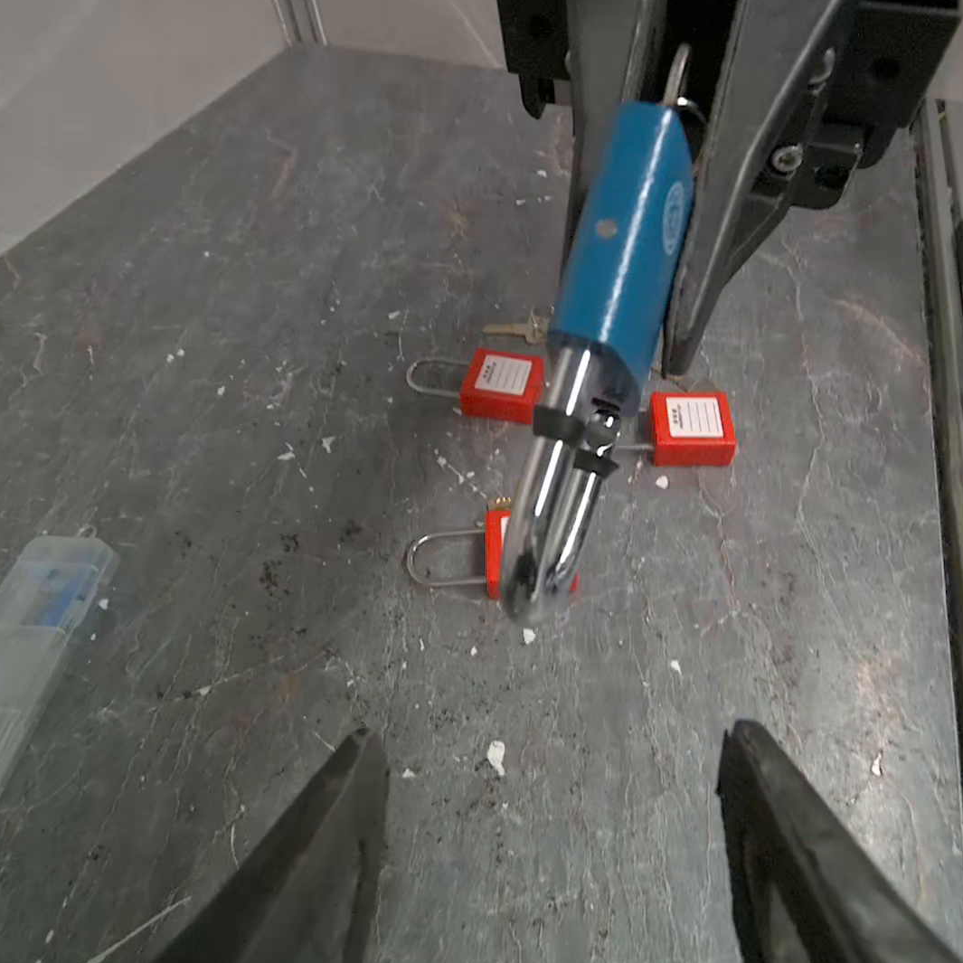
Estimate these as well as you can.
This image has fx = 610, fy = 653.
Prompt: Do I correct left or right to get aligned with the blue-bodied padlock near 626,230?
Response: right

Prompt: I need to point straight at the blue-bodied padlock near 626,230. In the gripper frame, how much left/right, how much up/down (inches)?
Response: 0.4 inches right, 2.8 inches up

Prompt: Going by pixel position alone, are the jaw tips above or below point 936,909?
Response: above

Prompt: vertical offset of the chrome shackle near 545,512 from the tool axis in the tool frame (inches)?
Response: 1.6 inches up

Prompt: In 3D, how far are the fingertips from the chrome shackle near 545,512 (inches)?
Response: 1.6 inches

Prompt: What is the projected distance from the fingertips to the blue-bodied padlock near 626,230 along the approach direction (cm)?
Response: 2.6 centimetres

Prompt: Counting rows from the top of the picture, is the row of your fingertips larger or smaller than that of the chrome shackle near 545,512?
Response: larger

